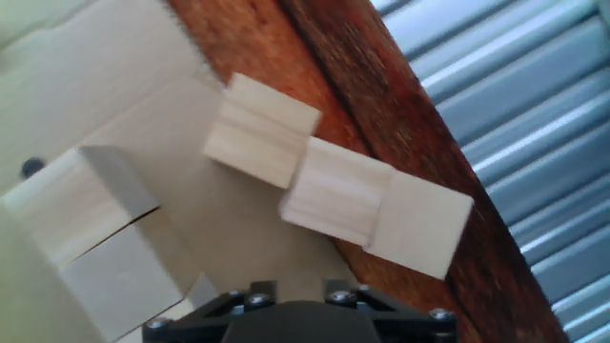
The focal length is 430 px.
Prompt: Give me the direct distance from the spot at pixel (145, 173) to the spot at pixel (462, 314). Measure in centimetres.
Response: 28.3 cm

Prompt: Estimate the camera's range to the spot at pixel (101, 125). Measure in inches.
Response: 13.0 in

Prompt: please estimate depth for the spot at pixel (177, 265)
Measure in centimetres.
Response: 30.4 cm

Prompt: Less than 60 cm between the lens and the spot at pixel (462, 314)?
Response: yep

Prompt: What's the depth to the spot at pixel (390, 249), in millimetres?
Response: 295 mm

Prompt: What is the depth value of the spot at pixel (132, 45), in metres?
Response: 0.327 m

